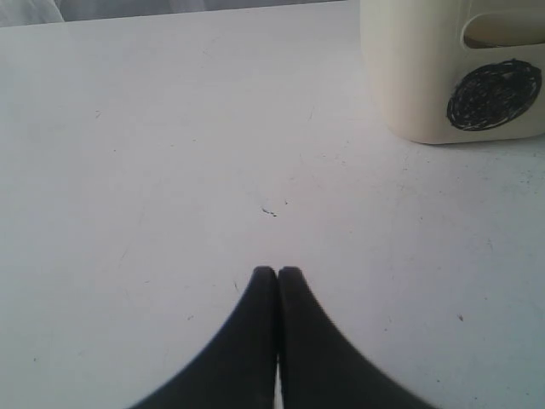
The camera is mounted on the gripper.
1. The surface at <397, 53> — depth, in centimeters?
~32 cm
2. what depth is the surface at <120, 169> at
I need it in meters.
~0.38 m
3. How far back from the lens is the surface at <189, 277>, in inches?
~11 in
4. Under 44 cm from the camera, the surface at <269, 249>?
yes
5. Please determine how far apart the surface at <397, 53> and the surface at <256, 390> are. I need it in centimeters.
~31 cm
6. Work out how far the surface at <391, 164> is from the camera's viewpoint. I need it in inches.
~14 in
